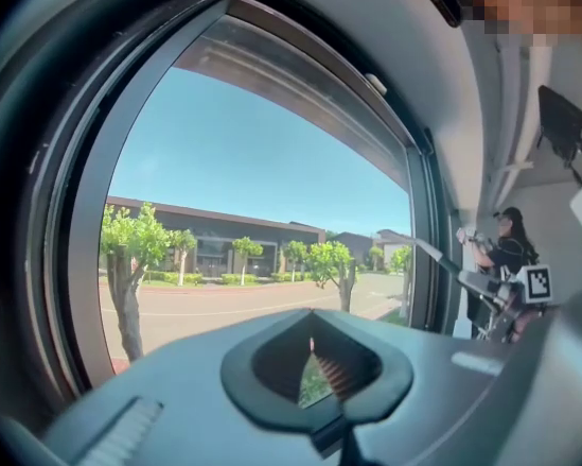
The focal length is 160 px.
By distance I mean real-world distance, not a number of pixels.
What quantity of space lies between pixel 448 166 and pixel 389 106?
0.745 meters

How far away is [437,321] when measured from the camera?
393mm

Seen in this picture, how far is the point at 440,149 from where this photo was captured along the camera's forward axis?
554 millimetres

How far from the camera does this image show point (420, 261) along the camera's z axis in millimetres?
463

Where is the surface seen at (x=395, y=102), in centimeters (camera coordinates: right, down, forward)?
(27.0, -35.2, 30.4)

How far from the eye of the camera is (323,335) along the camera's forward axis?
0.285 feet

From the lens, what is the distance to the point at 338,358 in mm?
75

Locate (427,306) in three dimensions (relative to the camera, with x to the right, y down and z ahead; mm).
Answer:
(473, 259, 417)

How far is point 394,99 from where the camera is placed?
0.976 ft

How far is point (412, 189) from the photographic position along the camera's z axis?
508 millimetres

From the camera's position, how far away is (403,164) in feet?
1.750

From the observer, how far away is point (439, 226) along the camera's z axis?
1.418ft

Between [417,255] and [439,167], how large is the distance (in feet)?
1.203

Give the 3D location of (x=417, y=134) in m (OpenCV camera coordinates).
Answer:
(0.412, -0.335, 0.392)
